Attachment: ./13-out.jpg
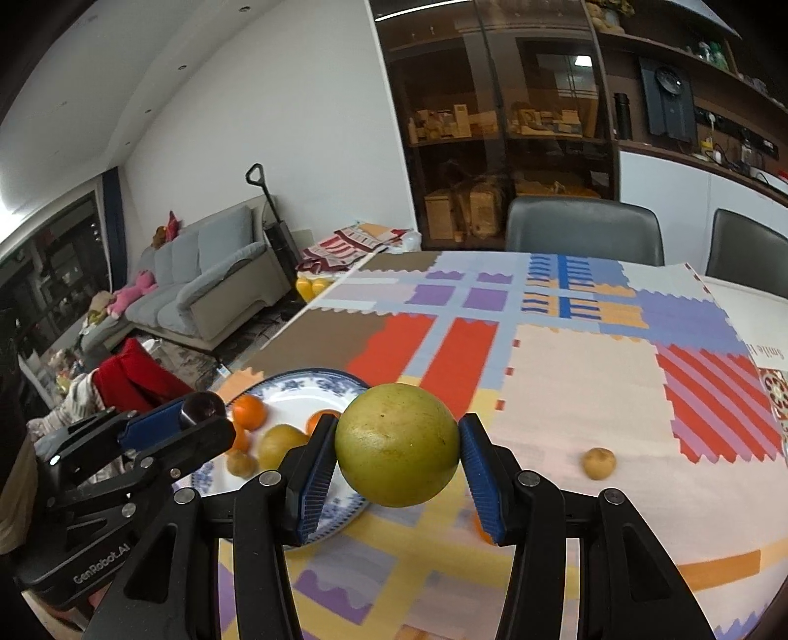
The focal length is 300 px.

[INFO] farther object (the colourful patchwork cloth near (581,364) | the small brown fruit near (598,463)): colourful patchwork cloth
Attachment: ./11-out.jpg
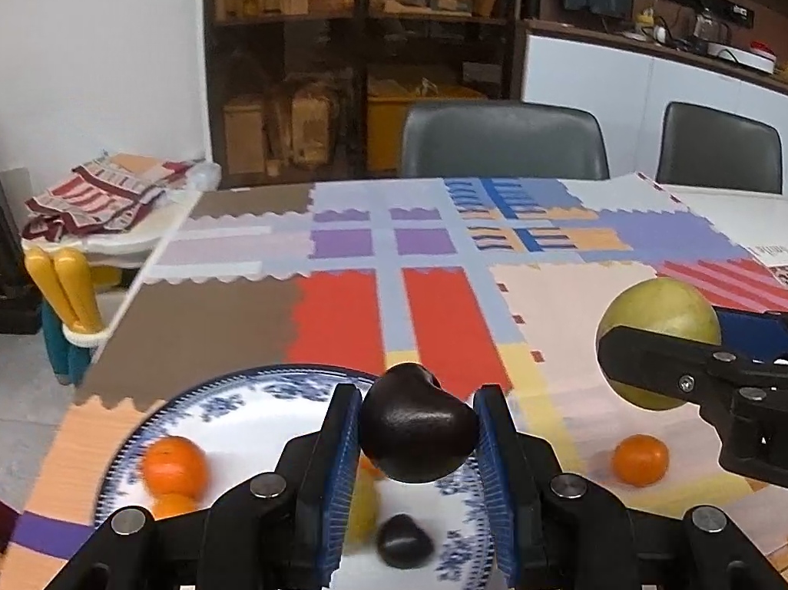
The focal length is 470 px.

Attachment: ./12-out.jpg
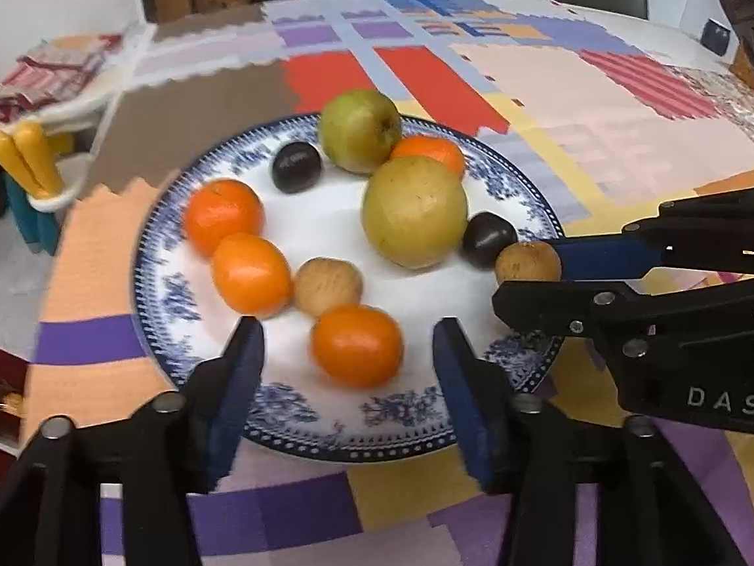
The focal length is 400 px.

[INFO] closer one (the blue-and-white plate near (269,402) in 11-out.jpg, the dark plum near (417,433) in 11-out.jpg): dark plum
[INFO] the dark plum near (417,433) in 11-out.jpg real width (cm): 3
